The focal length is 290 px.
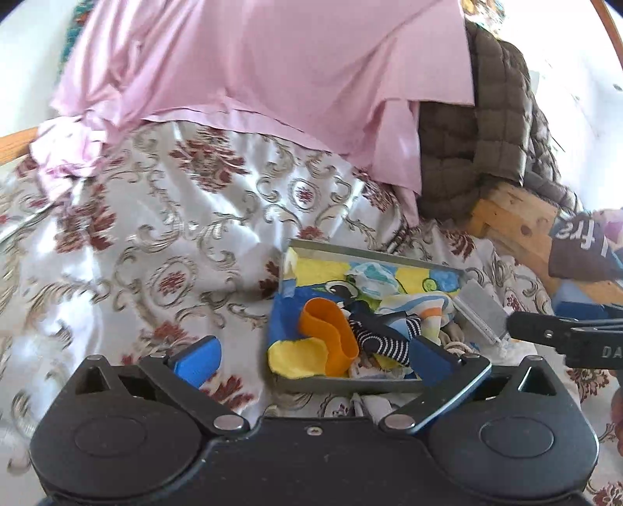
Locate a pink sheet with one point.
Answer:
[253, 66]

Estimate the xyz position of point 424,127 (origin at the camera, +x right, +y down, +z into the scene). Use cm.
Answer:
(28.4, -36.6, 65.8)

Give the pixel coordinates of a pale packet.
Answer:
(370, 280)

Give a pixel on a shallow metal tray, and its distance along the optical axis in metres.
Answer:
(349,385), 0.265 metres

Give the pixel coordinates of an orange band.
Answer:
(330,330)

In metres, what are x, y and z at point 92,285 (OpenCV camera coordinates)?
(-0.251, 0.020, 0.257)

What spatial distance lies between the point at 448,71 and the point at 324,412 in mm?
792

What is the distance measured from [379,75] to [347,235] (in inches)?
22.49

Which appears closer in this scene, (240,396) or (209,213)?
(240,396)

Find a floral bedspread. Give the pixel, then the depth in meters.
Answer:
(163, 241), 0.355 meters

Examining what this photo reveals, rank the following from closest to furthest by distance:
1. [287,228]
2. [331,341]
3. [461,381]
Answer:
1. [461,381]
2. [331,341]
3. [287,228]

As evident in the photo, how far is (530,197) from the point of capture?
539mm

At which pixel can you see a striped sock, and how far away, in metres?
[386, 345], 0.287 metres

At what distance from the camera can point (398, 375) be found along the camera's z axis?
11.55 inches

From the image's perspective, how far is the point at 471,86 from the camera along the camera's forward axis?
0.55m

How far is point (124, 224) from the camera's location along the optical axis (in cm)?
33.7

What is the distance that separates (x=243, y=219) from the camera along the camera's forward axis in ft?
1.47

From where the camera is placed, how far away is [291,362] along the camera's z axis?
0.26 m

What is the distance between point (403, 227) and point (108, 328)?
1.906 ft

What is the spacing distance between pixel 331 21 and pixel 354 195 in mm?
656

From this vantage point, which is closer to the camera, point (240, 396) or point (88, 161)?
point (240, 396)

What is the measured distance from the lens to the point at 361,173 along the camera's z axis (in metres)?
0.59

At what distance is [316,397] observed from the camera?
273 mm
